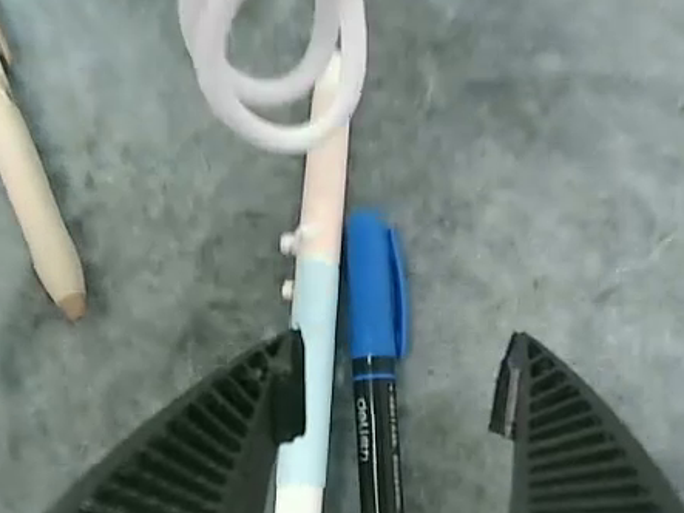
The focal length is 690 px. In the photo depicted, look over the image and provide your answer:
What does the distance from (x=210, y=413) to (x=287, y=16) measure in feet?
0.539

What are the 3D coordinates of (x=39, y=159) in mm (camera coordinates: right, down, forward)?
(-85, -27, 199)

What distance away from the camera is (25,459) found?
0.177 m

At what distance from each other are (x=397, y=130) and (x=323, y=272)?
5.6cm

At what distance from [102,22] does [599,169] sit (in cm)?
16.6

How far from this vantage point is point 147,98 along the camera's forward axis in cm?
21.4

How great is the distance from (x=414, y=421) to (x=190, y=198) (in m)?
0.089

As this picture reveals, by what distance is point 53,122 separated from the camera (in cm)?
20.8

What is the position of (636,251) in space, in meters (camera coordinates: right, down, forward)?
(0.089, -0.002, 0.207)

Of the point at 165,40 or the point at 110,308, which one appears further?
the point at 165,40

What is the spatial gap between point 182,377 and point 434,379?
0.219ft

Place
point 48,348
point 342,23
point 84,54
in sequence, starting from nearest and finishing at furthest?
point 342,23
point 48,348
point 84,54

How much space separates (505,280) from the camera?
0.658ft

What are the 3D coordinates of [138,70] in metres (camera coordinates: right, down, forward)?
(-0.064, -0.058, 0.218)

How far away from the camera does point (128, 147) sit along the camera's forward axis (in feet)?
0.679

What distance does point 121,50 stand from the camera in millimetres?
220

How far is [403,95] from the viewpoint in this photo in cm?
22.0

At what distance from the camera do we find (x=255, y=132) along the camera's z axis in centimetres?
14.2

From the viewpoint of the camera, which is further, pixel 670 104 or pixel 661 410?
pixel 670 104

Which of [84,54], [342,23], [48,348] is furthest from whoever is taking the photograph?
[84,54]

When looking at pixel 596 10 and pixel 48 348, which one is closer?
pixel 48 348

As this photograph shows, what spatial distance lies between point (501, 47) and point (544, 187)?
54 mm

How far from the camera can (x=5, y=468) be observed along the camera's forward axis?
0.176 meters
